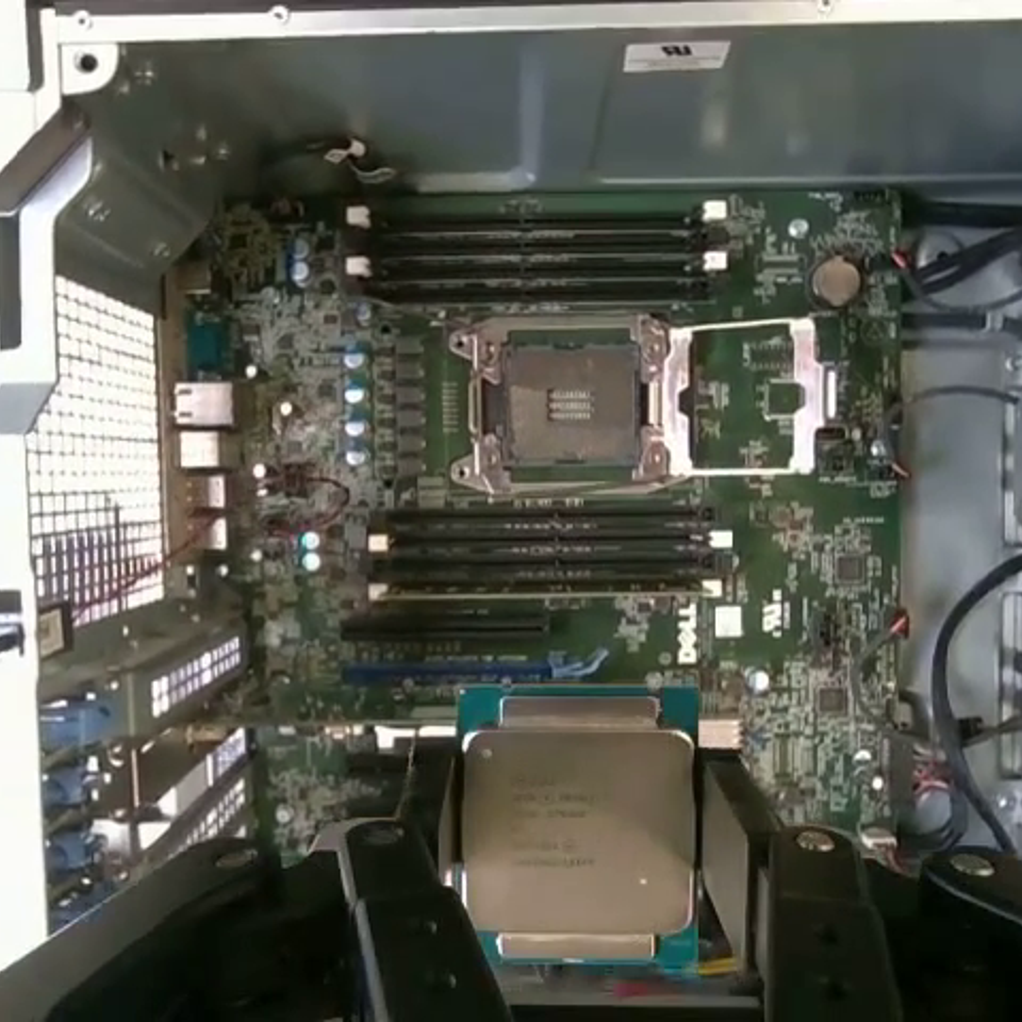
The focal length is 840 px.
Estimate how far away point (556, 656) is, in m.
0.368
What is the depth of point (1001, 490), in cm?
37.6
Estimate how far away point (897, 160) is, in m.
0.333
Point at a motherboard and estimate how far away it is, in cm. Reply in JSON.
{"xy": [561, 431], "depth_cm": 36.1}
